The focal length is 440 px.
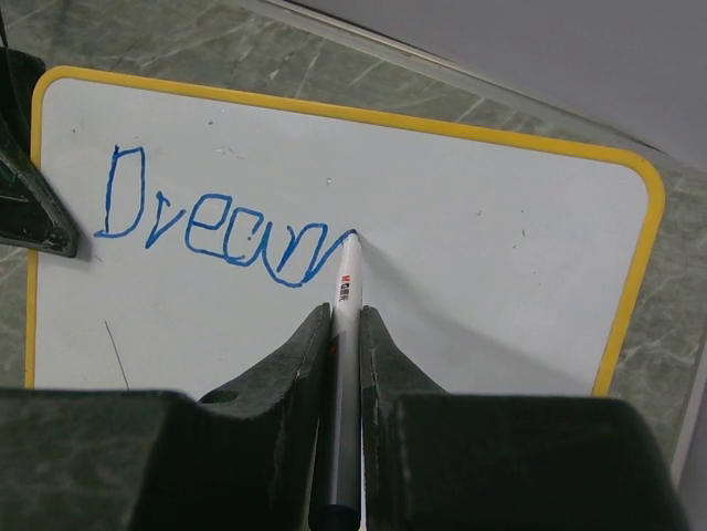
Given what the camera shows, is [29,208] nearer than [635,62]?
Yes

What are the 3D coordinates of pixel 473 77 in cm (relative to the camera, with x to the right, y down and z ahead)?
(15.1, -25.2, 58.6)

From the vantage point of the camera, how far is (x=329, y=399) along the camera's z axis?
102 mm

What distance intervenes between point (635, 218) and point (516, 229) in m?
0.045

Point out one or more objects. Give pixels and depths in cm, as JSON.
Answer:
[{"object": "white marker", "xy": [346, 320], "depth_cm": 13.3}, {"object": "blue writing", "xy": [210, 227], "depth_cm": 20.6}, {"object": "board", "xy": [496, 278], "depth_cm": 18.1}]

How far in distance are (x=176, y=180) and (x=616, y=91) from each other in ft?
1.730

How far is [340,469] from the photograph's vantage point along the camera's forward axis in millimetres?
82

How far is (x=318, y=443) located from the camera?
0.092 metres

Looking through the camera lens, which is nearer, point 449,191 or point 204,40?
point 449,191

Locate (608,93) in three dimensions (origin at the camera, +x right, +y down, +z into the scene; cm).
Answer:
(29.9, -20.6, 52.2)

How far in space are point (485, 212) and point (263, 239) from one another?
0.325 ft

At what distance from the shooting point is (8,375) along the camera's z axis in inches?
18.64

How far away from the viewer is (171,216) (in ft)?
0.689

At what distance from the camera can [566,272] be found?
0.175m

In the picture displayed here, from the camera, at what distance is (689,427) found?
42.6cm

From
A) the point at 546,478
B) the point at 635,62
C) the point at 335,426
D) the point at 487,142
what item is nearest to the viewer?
the point at 546,478

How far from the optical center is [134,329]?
0.733 ft

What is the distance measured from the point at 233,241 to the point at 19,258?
1.567 feet
